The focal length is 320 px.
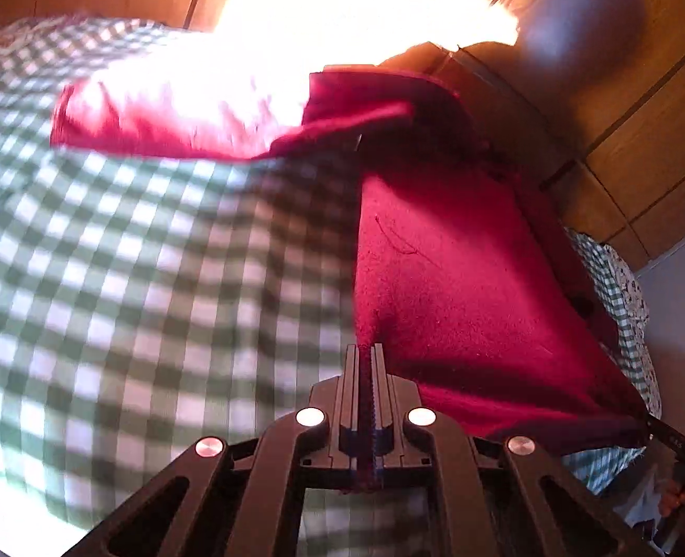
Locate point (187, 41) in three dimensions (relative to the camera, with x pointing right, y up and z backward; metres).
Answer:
(-0.211, 0.314, -0.311)

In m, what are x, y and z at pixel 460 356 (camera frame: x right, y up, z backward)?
(0.068, -0.046, -0.176)

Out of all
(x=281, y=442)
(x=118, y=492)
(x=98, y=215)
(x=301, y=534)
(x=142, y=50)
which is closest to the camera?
(x=281, y=442)

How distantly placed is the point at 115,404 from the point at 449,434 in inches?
5.88

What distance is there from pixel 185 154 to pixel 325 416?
227 mm

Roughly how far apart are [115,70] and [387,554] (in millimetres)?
464

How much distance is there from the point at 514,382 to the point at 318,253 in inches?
6.41

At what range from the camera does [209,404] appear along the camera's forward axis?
0.148 metres

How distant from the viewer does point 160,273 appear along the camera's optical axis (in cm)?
17.1

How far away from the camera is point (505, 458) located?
6.1cm

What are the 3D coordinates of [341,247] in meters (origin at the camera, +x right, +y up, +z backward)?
(0.000, 0.023, -0.246)

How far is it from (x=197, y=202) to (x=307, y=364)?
134mm

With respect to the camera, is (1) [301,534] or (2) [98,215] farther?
(2) [98,215]

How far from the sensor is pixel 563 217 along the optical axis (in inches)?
23.46

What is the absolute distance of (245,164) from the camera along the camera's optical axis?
9.65 inches

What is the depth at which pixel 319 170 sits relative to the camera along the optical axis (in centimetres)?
28.0

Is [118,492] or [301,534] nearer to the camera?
[118,492]

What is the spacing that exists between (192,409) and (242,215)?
5.30 inches

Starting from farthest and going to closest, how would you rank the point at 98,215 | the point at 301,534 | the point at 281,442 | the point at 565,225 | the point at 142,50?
the point at 565,225, the point at 142,50, the point at 98,215, the point at 301,534, the point at 281,442

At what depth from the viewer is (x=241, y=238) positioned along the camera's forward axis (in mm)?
210

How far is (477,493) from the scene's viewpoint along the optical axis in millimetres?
50

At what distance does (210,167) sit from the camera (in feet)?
0.751

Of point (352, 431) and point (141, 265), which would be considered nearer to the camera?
point (352, 431)
